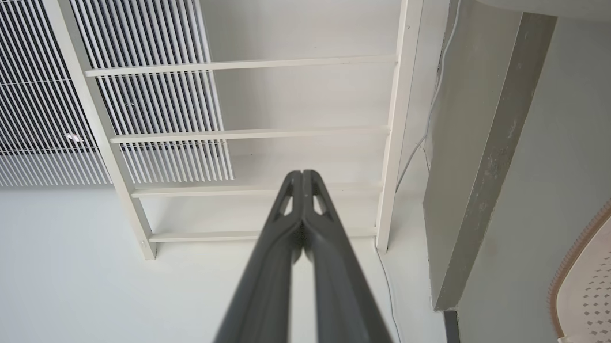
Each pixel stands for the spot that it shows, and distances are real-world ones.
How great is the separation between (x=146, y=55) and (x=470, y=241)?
104.0 centimetres

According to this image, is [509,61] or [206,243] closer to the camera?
[509,61]

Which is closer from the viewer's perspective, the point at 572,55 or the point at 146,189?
the point at 572,55

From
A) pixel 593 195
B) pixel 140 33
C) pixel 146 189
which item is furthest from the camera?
pixel 146 189

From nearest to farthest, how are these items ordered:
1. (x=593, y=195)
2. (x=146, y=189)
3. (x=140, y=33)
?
(x=593, y=195)
(x=140, y=33)
(x=146, y=189)

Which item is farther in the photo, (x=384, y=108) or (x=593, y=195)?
(x=384, y=108)

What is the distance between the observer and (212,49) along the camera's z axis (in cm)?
89.3

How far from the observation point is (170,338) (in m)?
0.95

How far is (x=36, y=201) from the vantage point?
106.4 centimetres

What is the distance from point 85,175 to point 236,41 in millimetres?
806

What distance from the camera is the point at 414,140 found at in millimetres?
1047

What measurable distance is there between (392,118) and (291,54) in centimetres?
39.9

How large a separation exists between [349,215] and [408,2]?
69.5cm

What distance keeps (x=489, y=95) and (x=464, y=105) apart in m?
0.10

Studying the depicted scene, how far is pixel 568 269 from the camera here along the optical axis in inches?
14.89

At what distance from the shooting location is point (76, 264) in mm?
1009

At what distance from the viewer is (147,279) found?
1001 mm

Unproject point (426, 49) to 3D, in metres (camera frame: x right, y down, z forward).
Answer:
(0.380, -0.385, 0.875)

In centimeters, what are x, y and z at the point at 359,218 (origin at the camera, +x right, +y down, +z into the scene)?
(19.4, 17.2, 104.2)

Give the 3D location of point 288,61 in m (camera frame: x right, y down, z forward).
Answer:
(-0.042, -0.274, 0.686)

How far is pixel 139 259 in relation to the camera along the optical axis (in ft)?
3.35

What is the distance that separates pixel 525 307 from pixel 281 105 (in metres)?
0.89

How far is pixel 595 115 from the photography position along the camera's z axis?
465mm
